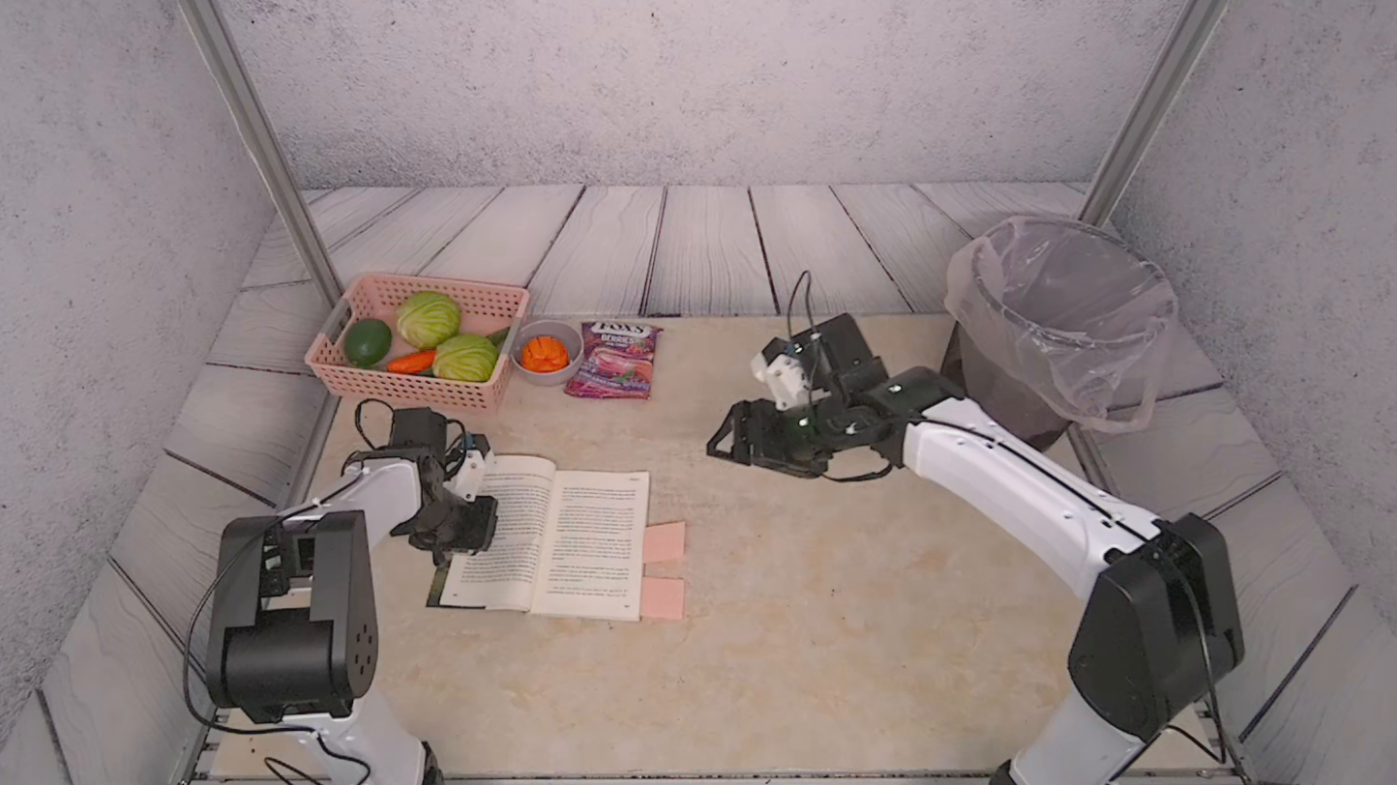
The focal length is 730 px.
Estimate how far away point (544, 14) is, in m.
0.90
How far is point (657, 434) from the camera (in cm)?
108.5
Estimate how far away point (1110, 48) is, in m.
0.93
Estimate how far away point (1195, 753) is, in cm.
80.8
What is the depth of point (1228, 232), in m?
0.86
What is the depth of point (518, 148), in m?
1.03
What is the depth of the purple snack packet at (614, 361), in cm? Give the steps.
Edge pixels: (576, 358), (651, 364)
Physical size: about 11.7 cm
Apparent size = sqrt((651 - 576)^2 + (364 - 358)^2) = 75 px
Distance from the camera = focal length * physical size / apparent size = 730 * 11.7 / 75 = 113.9 cm
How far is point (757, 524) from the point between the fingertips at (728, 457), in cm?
18.9
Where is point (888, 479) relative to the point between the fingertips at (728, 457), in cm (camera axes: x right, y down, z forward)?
13.7, 0.4, -14.7
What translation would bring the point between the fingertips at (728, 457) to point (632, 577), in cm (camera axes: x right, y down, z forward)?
-11.4, 16.1, 7.8
